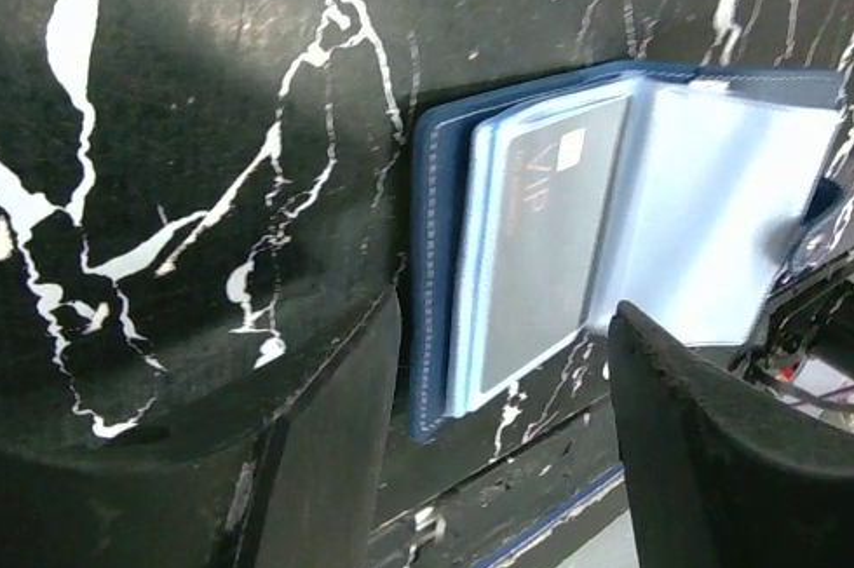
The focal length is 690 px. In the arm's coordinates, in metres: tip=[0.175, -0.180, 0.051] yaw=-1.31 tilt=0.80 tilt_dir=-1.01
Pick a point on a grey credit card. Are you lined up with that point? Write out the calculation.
Grey credit card: at (562, 162)
Where the gripper would land if lowered straight down: (420, 246)
Gap right in the image ≈ 0.045 m
Gap up in the image ≈ 0.006 m
Image right, in the arm's axes = (cos(yaw), sin(yaw)) = (cos(-1.31), sin(-1.31)) = (0.258, -0.966)
Image up, in the arm's axes = (-sin(yaw), cos(yaw)) = (0.966, 0.258)
Move = gap right * image right + gap up * image up = 0.045 * (0.258, -0.966) + 0.006 * (0.966, 0.258) = (0.017, -0.042) m
Goal = tip + move = (0.175, -0.180) + (0.017, -0.042) = (0.192, -0.222) m
Length of the move = sqrt(0.017^2 + (-0.042)^2) = 0.045 m
Lined up (within 0.02 m)? 0.045 >= 0.02, so no
